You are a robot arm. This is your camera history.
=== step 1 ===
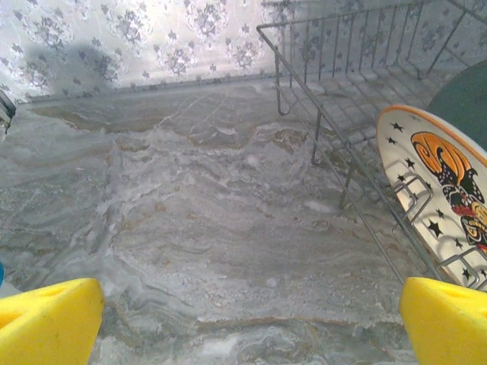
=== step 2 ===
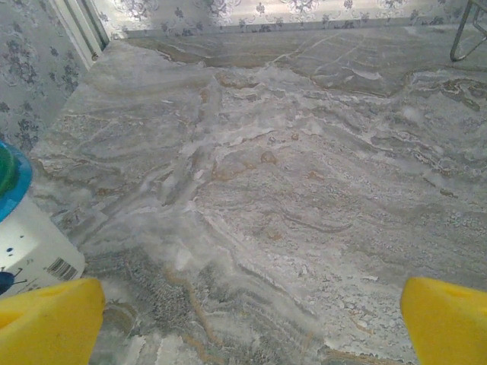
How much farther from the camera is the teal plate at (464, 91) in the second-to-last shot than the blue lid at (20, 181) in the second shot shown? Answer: 125 mm
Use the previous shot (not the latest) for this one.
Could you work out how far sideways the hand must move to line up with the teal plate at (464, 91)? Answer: right by 191 mm
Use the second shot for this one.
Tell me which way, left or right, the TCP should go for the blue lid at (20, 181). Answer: left
